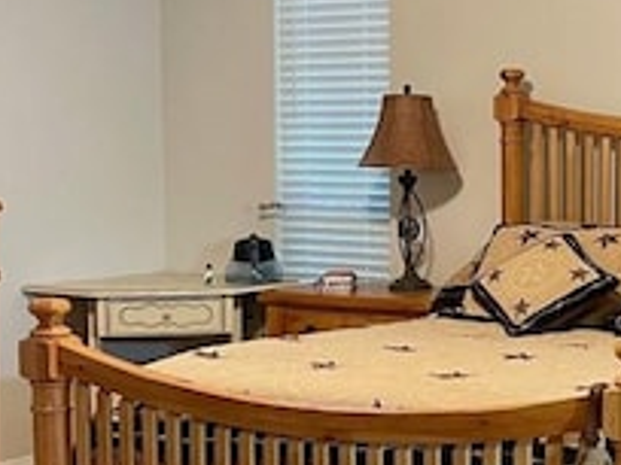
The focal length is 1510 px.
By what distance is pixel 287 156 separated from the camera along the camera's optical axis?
6042mm

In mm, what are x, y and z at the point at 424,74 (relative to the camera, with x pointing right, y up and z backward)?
(421, 584, -5586)

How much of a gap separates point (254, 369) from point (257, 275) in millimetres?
2217

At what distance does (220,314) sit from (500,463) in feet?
9.08

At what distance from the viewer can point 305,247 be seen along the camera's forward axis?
6.01 metres

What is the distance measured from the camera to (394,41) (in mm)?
5670

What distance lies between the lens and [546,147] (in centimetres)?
522

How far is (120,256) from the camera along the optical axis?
6.19 metres

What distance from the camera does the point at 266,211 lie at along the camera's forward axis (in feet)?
20.0

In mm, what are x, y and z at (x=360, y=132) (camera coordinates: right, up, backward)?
(195, 384, -5827)

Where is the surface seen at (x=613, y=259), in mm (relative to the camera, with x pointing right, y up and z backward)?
(915, -83, -4518)

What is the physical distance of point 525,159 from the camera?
5245 millimetres

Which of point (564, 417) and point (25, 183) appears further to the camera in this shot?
point (25, 183)

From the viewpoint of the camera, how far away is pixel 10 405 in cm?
580

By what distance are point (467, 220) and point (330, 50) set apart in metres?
0.91

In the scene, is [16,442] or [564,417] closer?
[564,417]

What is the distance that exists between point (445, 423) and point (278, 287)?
107 inches

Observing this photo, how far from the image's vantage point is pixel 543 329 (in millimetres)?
4313

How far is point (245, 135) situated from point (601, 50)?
5.36 ft

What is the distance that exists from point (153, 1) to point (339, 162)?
3.51 ft
